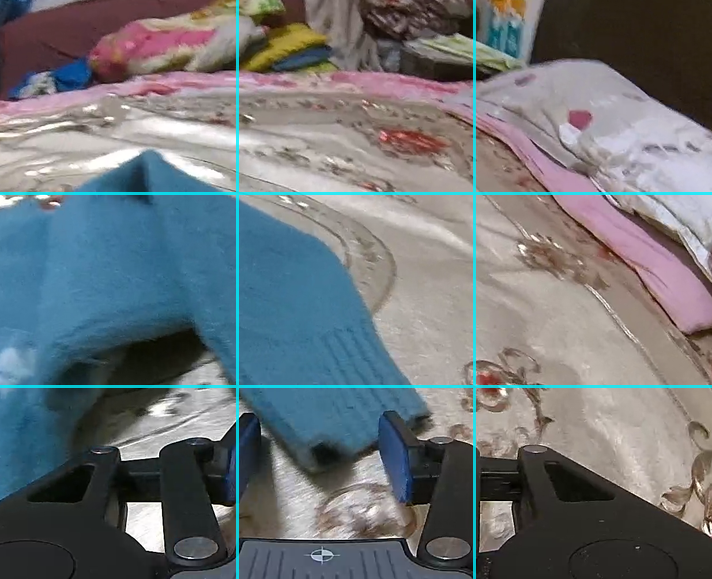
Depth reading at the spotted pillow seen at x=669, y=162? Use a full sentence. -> The spotted pillow seen at x=669, y=162 is at a depth of 13.7 inches.
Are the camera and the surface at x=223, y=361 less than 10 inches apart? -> yes
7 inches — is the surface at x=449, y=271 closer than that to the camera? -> no
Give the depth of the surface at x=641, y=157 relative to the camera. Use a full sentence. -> The camera is separated from the surface at x=641, y=157 by 14.9 inches.
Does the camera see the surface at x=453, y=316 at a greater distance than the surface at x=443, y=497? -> yes
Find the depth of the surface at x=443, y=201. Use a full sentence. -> The estimated depth of the surface at x=443, y=201 from the camera is 16.6 inches.
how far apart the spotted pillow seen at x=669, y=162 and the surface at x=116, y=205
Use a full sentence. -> A string stretched from the spotted pillow seen at x=669, y=162 to the surface at x=116, y=205 would measure 19.4 inches.
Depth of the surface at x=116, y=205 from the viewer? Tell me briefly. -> The depth of the surface at x=116, y=205 is 8.7 inches.
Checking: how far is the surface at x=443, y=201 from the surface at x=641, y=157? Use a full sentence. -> The Euclidean distance from the surface at x=443, y=201 to the surface at x=641, y=157 measures 9.3 inches.
